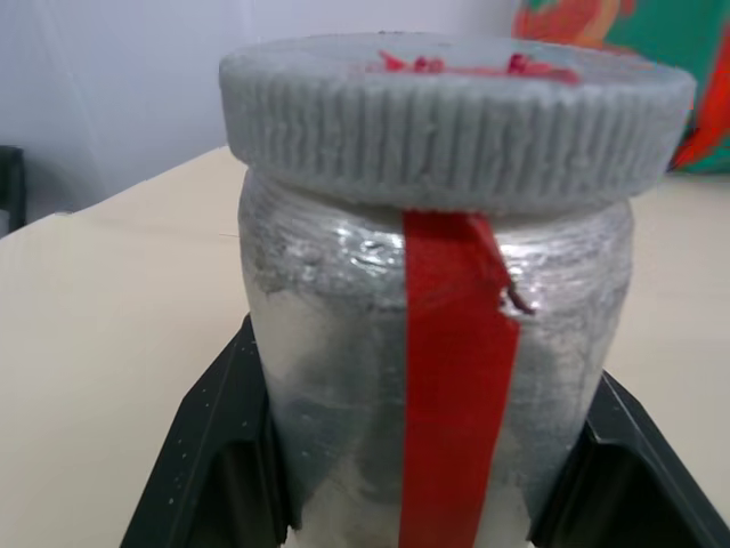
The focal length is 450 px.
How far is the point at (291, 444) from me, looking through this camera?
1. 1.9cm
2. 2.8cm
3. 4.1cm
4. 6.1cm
4.
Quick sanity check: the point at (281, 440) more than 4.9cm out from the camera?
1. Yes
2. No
1.
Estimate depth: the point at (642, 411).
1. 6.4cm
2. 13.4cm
1.
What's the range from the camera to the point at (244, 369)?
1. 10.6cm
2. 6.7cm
2.
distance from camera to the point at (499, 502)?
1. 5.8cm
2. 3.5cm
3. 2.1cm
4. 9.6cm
1.
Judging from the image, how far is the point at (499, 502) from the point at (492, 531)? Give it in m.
0.006m
